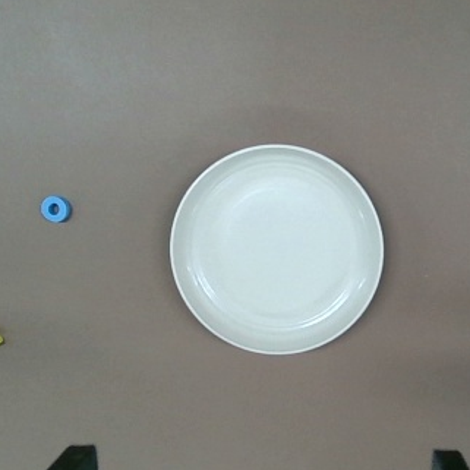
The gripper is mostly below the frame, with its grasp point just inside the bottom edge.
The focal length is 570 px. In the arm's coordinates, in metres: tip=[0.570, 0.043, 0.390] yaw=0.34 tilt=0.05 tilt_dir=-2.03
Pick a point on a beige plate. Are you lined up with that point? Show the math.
Beige plate: at (277, 249)
Going straight down, the gripper lands at: (306, 256)
Error right in the image ≈ -0.027 m
Error up in the image ≈ 0.007 m
Image right, in the arm's axes = (cos(yaw), sin(yaw)) = (cos(0.34), sin(0.34)) = (0.943, 0.333)
Image up, in the arm's axes = (-sin(yaw), cos(yaw)) = (-0.333, 0.943)
Move = error right × image right + error up × image up = -0.027 × (0.943, 0.333) + 0.007 × (-0.333, 0.943) = (-0.028, -0.002) m
New position = tip + move = (0.570, 0.043) + (-0.028, -0.002) = (0.542, 0.041) m
Distance to move = √((-0.028)² + (-0.002)²) = 0.028 m
Lined up (within 0.02 m)? 0.028 ≥ 0.02, so no
